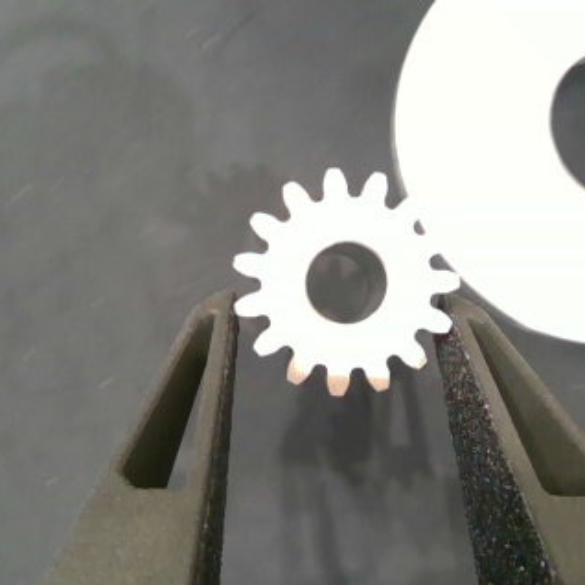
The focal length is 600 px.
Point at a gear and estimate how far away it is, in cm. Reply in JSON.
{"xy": [335, 221], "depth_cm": 10.8}
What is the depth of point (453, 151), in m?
0.189
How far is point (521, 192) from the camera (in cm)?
19.0
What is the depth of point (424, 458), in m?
0.191
